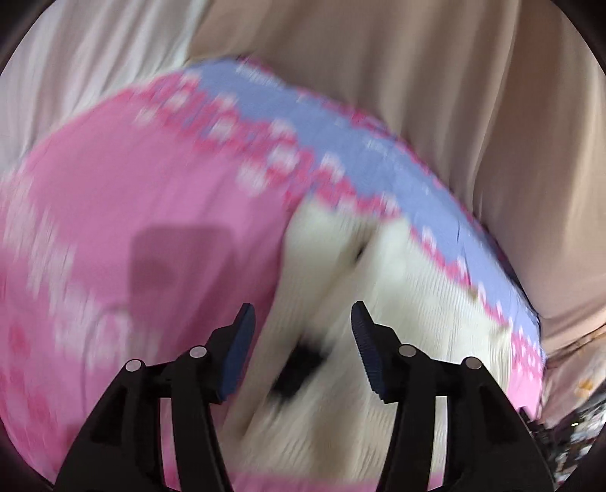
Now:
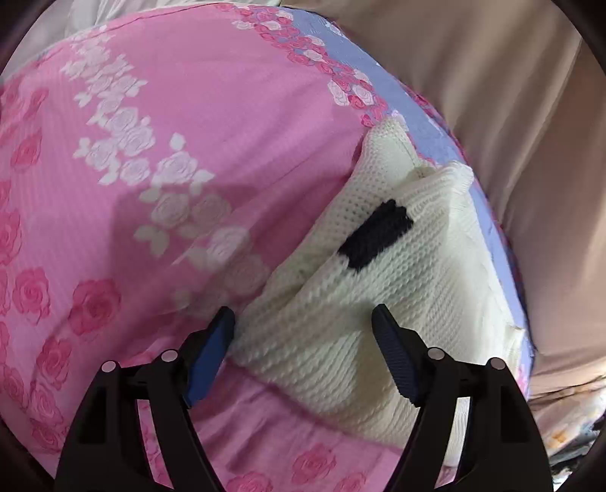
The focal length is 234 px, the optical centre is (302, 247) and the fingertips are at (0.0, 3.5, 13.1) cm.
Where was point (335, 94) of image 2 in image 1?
[248, 183]
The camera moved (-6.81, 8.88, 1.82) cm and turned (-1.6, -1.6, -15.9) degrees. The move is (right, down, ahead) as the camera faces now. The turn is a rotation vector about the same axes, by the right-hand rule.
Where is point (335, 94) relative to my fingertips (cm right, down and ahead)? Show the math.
In image 1: (248, 183)
Lens distortion: too large to triangulate
Depth by eye ≈ 23.4 cm
Right of the camera ≈ 3.9 cm
Down from the camera ≈ -18.3 cm
From the fingertips = (right, down, depth) - fingertips = (3.9, -18.3, 23.4) - (0.0, 3.5, 13.1) = (3.9, -21.8, 10.3) cm
Is that point where the fingertips would close? no
